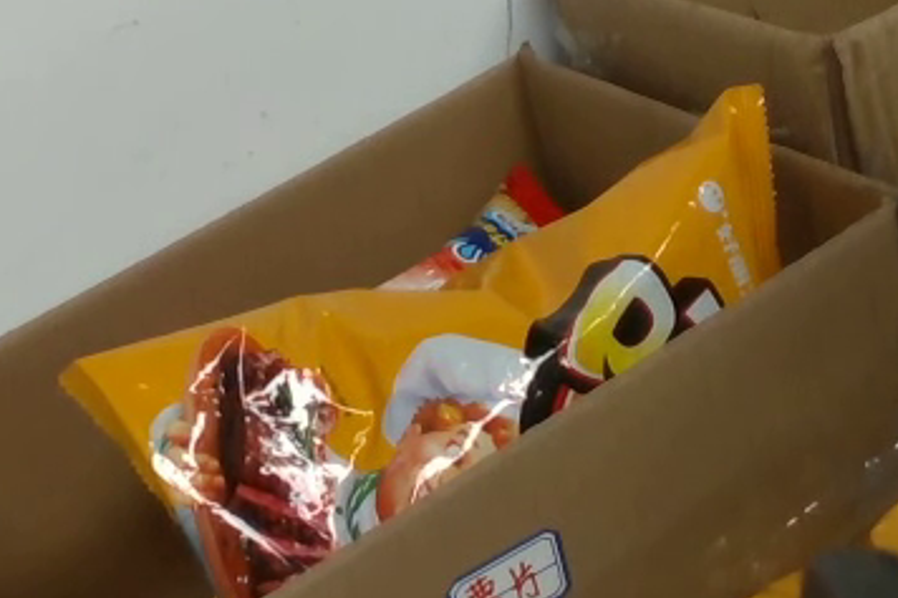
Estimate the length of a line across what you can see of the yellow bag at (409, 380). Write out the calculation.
Actual span ≈ 21.5 cm
Edges: (153, 487), (773, 231)
Span in pixels = √((773 − 153)² + (487 − 231)²) = 671 px
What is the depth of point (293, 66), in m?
0.602
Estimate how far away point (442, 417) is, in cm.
44.5
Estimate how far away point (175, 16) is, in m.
0.573
